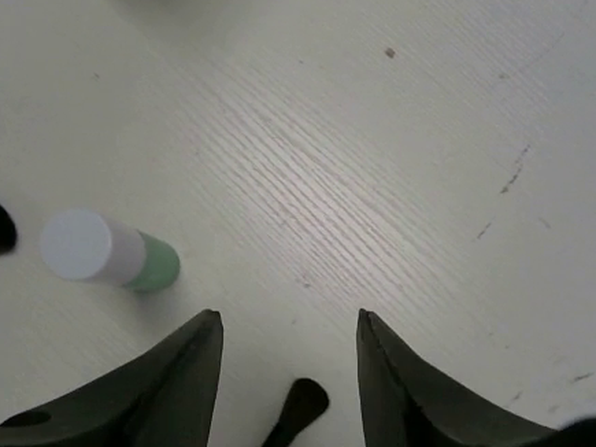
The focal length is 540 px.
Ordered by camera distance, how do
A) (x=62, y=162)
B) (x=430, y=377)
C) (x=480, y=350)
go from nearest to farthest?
(x=430, y=377), (x=480, y=350), (x=62, y=162)

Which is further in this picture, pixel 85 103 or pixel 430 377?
pixel 85 103

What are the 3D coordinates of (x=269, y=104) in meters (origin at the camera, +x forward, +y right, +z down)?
(0.345, -0.018, -0.074)

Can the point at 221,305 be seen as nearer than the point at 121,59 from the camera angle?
Yes

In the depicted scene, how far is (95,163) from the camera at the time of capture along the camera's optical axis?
34.2 centimetres

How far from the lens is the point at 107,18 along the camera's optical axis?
0.357m

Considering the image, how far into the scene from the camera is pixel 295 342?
0.321 m

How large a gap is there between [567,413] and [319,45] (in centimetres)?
27.5

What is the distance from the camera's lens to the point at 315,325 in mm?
323

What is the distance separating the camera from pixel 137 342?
0.323m

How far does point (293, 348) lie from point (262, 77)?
0.562 feet

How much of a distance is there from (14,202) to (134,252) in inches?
5.57

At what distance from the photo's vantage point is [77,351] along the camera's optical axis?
0.323 meters

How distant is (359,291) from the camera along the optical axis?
1.068 feet

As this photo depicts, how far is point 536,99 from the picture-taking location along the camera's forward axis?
1.125ft

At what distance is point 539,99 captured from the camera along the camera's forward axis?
1.125 ft

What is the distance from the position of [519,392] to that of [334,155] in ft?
0.604

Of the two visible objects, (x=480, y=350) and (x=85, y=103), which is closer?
(x=480, y=350)

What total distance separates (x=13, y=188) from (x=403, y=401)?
0.326m

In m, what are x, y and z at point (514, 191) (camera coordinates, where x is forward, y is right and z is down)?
(0.334, 0.136, -0.020)

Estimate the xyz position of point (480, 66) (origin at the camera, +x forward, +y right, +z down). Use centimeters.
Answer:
(34.7, 11.7, -10.0)

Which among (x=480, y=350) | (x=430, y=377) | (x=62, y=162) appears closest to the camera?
(x=430, y=377)

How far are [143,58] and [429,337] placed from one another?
251 millimetres
